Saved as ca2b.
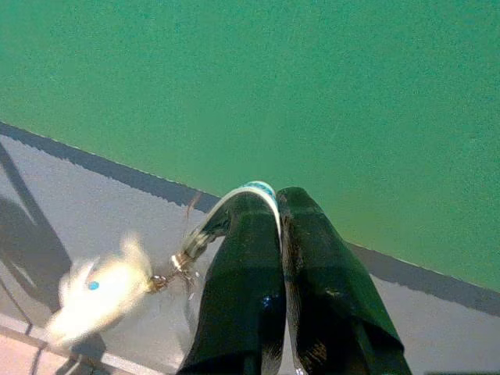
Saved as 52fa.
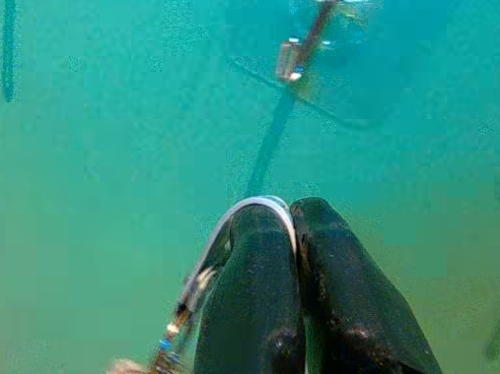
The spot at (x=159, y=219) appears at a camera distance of 7 in.
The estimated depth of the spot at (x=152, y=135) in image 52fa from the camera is 6 in.
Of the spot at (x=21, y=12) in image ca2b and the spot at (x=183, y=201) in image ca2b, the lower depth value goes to the spot at (x=21, y=12) in image ca2b.
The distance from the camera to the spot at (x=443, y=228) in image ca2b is 6 in.
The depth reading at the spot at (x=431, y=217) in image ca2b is 6 in.
